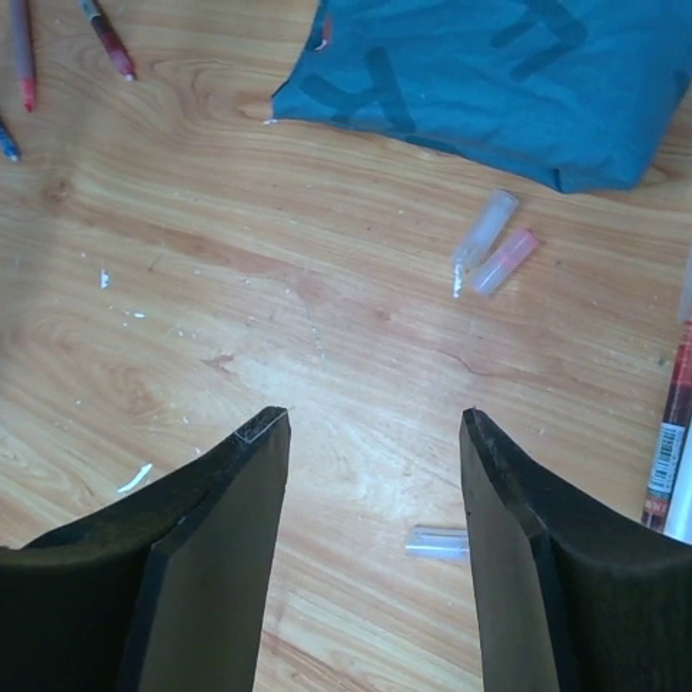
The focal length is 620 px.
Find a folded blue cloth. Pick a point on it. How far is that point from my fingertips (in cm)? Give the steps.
Where the fingertips would meet: at (374, 424), depth ≈ 14.9 cm
Folded blue cloth: at (516, 74), depth ≈ 26.9 cm
Ahead = object depth − fingertip depth = 26.9 − 14.9 = 12.0 cm
Right of the fingertips ≈ 5.7 cm
Down from the fingertips ≈ -13.6 cm
Distance = √(ahead² + right² + down²) = √(12.0² + 5.7² + (-13.6)²) = 19.0 cm
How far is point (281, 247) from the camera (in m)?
0.366
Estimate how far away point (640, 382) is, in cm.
28.5
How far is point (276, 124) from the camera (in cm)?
37.4
